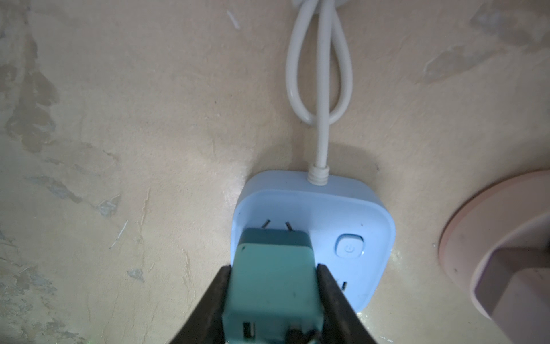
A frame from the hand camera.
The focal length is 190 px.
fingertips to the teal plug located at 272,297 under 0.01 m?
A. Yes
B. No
B

